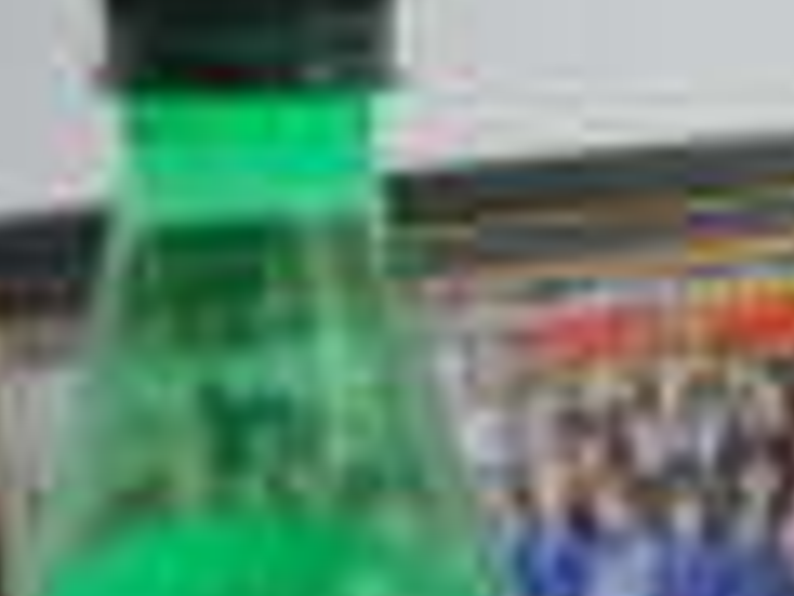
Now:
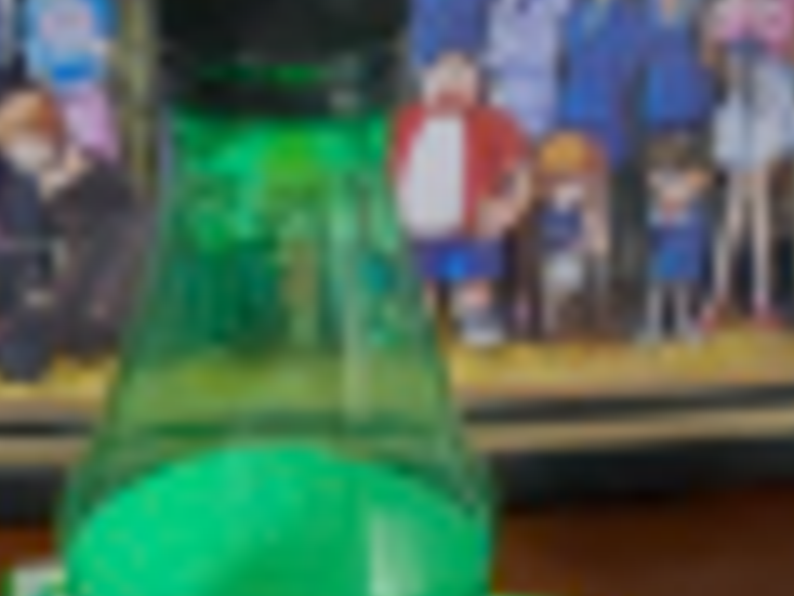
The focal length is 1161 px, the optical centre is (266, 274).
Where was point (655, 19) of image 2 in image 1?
[734, 549]
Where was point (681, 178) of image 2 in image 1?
out of view
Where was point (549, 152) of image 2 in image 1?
out of view
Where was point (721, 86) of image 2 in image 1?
out of view
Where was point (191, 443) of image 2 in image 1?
moved
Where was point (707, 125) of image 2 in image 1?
out of view
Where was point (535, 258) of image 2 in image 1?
out of view
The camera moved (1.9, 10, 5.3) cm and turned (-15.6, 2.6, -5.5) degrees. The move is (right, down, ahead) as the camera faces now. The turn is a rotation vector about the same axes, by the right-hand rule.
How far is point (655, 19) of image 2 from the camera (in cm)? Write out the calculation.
Same point in image 1: (734, 549)
Lens distortion: too large to triangulate
Estimated depth ~ 41.1 cm
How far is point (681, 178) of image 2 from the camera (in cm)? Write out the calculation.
Same point in image 1: out of view, so can't triangulate
Estimated depth ~ 42.6 cm
